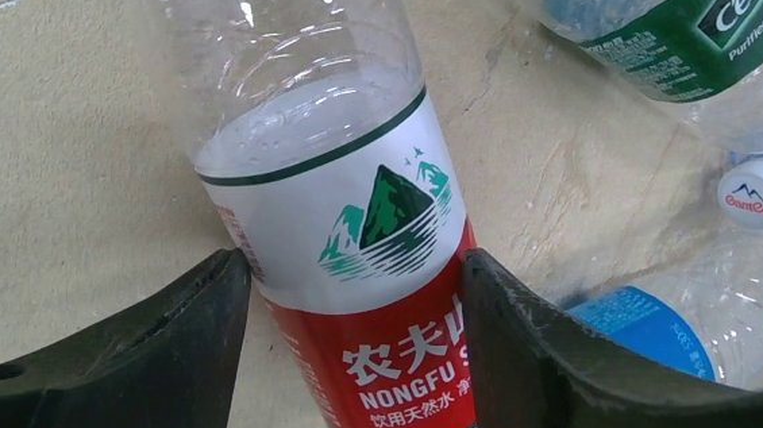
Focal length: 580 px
### Am I, at my fingertips, closer than 0.04 metres to the red-and-white label at (349, 227)?
a) No b) Yes
b

